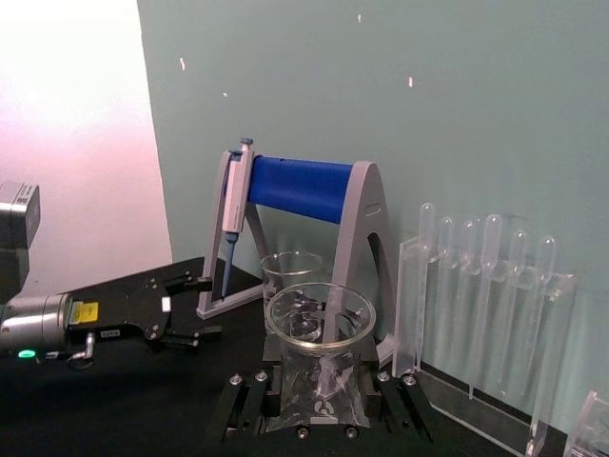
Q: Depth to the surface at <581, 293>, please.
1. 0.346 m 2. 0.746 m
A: 1
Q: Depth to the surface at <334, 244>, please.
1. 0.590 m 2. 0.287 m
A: 1
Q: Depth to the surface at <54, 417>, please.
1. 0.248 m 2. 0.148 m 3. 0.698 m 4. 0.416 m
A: 4
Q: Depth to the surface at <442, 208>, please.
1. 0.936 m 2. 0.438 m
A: 2
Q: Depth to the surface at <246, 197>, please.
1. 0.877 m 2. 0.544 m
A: 2
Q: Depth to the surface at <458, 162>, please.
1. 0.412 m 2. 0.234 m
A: 1
